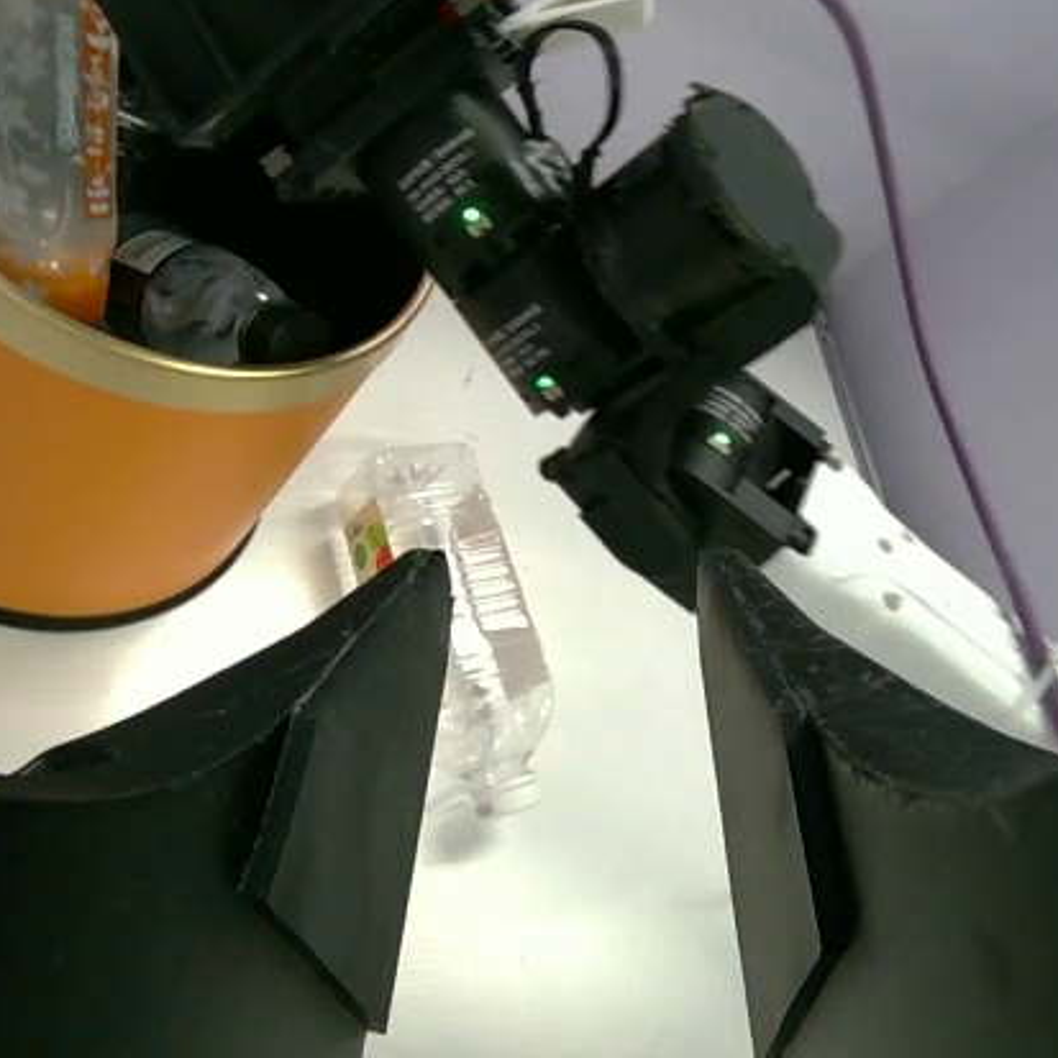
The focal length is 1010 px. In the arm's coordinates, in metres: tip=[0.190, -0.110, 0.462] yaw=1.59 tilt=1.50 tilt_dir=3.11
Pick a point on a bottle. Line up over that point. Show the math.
Bottle: at (24, 47)
Spot straight below the gripper: (54, 951)
Gap right in the picture ≈ -0.121 m
Gap up in the picture ≈ 0.230 m
Picture right, in the arm's axes = (cos(yaw), sin(yaw)) = (cos(1.59), sin(1.59)) = (-0.019, 1.000)
Picture up, in the arm's axes = (-sin(yaw), cos(yaw)) = (-1.000, -0.019)
Move = gap right × picture right + gap up × picture up = -0.121 × (-0.019, 1.000) + 0.230 × (-1.000, -0.019) = (-0.228, -0.125) m
New position = tip + move = (0.190, -0.110) + (-0.228, -0.125) = (-0.038, -0.235) m
Distance to move = √((-0.228)² + (-0.125)²) = 0.260 m
Lined up before the move (within 0.02 m)? 0.260 ≥ 0.02, so no
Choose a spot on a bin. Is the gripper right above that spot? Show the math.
Bin: at (42, 470)
Spot straight below the gripper: (54, 951)
Gap right in the picture ≈ -0.073 m
Gap up in the picture ≈ 0.150 m
Picture right, in the arm's axes = (cos(yaw), sin(yaw)) = (cos(1.59), sin(1.59)) = (-0.019, 1.000)
Picture up, in the arm's axes = (-sin(yaw), cos(yaw)) = (-1.000, -0.019)
Move = gap right × picture right + gap up × picture up = -0.073 × (-0.019, 1.000) + 0.150 × (-1.000, -0.019) = (-0.149, -0.076) m
New position = tip + move = (0.190, -0.110) + (-0.149, -0.076) = (0.041, -0.186) m
Distance to move = √((-0.149)² + (-0.076)²) = 0.167 m
Lined up (within 0.02 m)? 0.167 ≥ 0.02, so no
